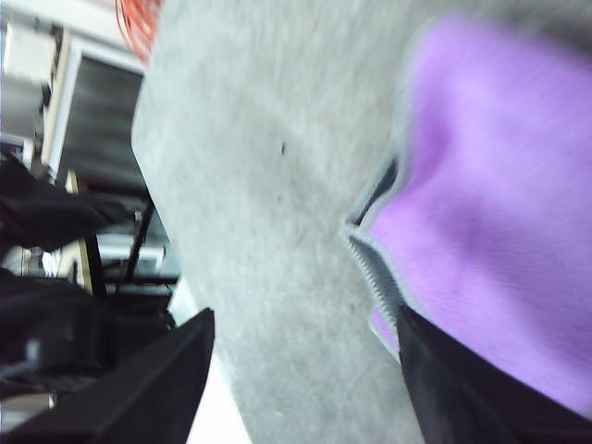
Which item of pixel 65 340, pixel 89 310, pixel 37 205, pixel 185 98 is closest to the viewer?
pixel 37 205

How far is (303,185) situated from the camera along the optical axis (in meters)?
0.290

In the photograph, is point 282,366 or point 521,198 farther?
point 282,366

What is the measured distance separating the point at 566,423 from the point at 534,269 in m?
0.074

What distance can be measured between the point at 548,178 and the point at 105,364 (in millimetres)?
402

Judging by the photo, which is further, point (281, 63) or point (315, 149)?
point (281, 63)

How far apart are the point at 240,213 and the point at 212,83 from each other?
6.58 inches

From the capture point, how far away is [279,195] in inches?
12.33

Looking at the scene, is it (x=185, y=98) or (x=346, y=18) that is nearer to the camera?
(x=346, y=18)

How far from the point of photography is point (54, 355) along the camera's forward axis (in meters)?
0.366

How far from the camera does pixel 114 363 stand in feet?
1.326

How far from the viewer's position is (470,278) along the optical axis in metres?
0.160

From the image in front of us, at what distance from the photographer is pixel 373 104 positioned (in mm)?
243

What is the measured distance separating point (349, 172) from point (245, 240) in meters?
0.130

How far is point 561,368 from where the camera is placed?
127 millimetres

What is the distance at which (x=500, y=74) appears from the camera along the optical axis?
0.136 m

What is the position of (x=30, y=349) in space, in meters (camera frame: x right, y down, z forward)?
(-0.237, 0.111, 0.363)

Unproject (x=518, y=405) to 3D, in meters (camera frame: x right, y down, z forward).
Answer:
(0.038, 0.032, 0.074)

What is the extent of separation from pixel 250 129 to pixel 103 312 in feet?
0.789

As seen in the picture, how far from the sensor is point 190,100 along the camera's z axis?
19.57 inches

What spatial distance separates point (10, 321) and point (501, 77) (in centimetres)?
40.5

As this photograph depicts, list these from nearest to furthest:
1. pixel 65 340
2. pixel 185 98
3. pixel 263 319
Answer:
pixel 263 319 → pixel 65 340 → pixel 185 98

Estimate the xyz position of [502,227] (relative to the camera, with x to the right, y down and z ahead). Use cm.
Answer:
(6.9, 0.2, 14.5)
